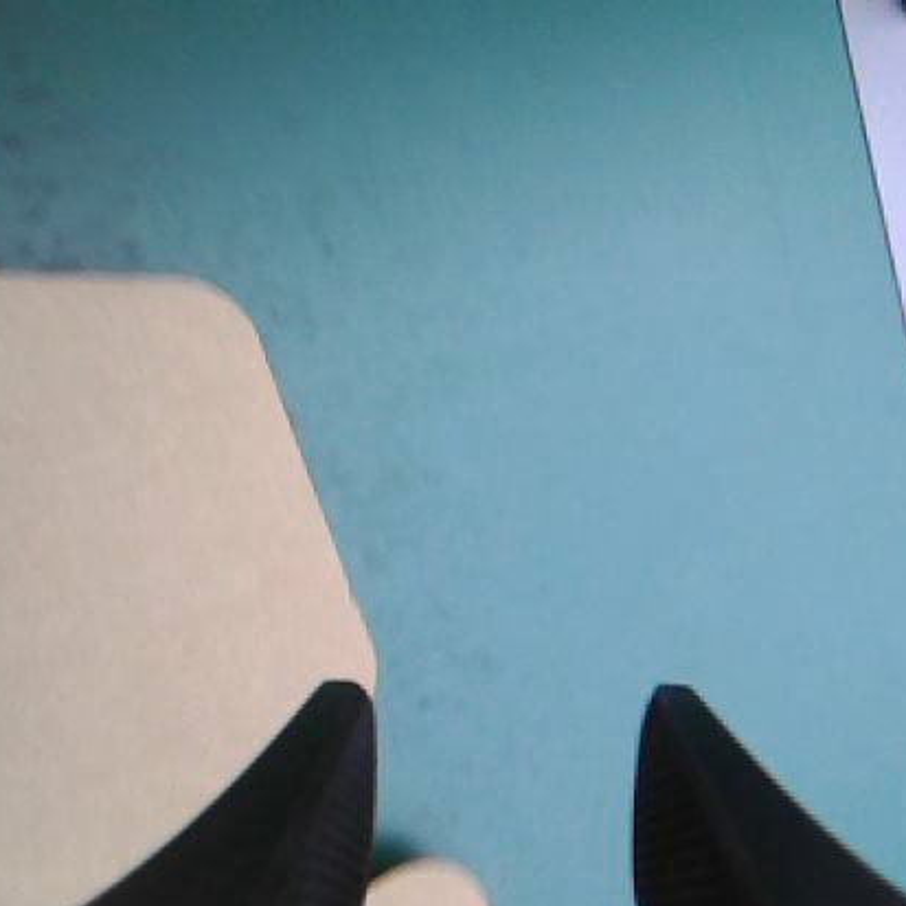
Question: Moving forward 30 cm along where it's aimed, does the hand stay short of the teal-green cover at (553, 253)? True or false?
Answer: False.

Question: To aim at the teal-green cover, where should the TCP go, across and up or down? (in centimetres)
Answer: Right by 1.5 cm, then up by 2.3 cm.

